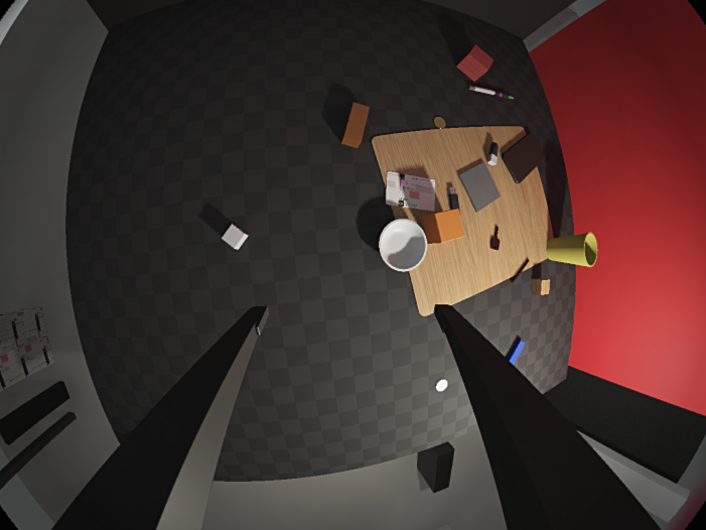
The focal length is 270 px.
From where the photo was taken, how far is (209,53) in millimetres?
320

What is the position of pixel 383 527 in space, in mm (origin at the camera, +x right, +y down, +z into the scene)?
(238, 2035, 1331)

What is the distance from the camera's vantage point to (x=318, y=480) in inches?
47.25

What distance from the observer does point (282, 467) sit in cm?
38.2

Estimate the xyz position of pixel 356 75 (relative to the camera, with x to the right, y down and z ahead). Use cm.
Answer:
(0.6, -33.0, 38.0)

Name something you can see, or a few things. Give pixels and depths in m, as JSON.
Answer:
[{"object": "block", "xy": [443, 226], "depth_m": 0.373}, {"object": "card", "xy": [410, 191], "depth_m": 0.406}, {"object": "tile", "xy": [479, 186], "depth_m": 0.431}, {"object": "bowl", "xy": [403, 245], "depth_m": 0.403}, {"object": "plug", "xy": [453, 199], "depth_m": 0.416}, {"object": "cube", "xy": [235, 237], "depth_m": 0.332}]

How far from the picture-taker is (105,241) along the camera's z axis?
0.991 ft

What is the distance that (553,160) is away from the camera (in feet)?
1.613

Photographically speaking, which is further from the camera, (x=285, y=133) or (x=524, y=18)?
(x=524, y=18)

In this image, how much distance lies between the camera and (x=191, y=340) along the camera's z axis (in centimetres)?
34.5

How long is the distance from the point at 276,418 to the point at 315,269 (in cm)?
25.9

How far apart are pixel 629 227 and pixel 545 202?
28.1 centimetres

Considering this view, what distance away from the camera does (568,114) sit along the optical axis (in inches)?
20.11

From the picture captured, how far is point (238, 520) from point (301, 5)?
2.499 metres

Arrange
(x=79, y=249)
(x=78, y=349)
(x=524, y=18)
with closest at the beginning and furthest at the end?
(x=79, y=249) → (x=524, y=18) → (x=78, y=349)

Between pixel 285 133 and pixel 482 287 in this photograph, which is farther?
pixel 482 287

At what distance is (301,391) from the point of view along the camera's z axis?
0.385 m

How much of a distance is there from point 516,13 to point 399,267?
771mm
